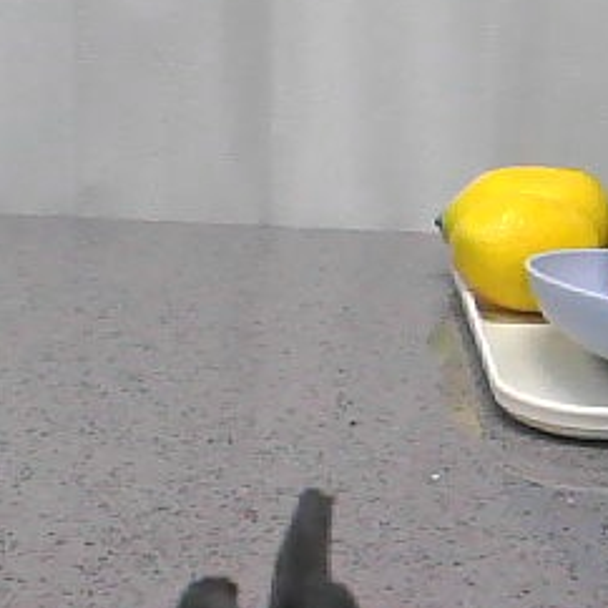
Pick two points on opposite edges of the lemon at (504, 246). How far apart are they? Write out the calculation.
Actual size ≈ 5.8 cm
Edges: (466, 283), (553, 199)
Size in pixels = sqrt((553 - 466)^2 + (283 - 199)^2) = 121 px
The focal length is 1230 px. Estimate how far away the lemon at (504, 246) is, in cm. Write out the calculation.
Depth = focal length * actual size / size in pixels = 1230 * 5.8 / 121 = 59.0 cm
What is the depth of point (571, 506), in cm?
39.7
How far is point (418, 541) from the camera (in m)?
0.370
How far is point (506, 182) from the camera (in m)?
0.629
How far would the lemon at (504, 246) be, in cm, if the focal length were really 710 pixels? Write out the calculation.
Depth = focal length * actual size / size in pixels = 710 * 5.8 / 121 = 34.0 cm
